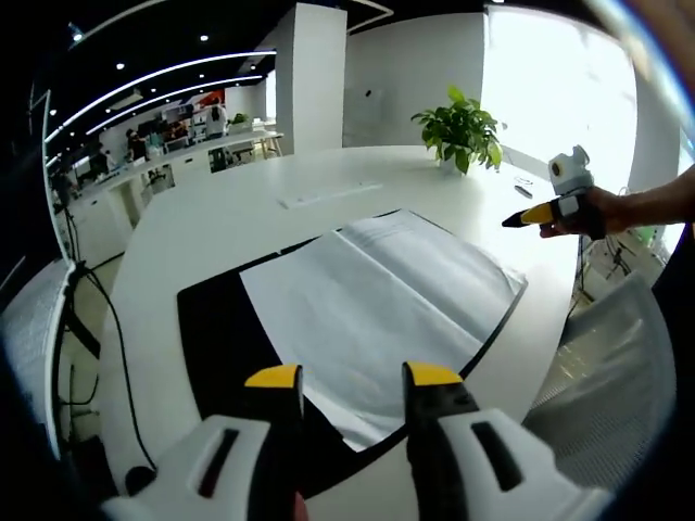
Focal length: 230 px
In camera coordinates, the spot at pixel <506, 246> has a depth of 407mm.
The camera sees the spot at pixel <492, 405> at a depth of 167mm.
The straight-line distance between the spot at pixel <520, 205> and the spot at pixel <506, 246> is 385mm.
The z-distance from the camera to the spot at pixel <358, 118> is 3110mm.
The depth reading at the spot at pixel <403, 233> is 404mm.
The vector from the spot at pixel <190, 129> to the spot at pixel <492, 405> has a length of 5336mm.
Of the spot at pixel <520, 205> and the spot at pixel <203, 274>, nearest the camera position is the spot at pixel <203, 274>.
